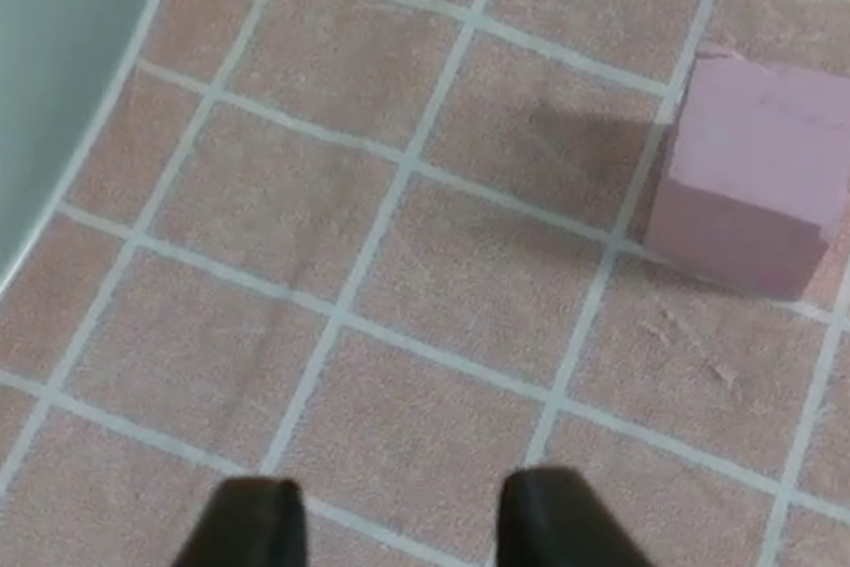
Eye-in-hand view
viewer distance to the pink cube at (749, 208) = 32 centimeters
gripper opening for the pink cube at (749, 208) = 4 centimeters
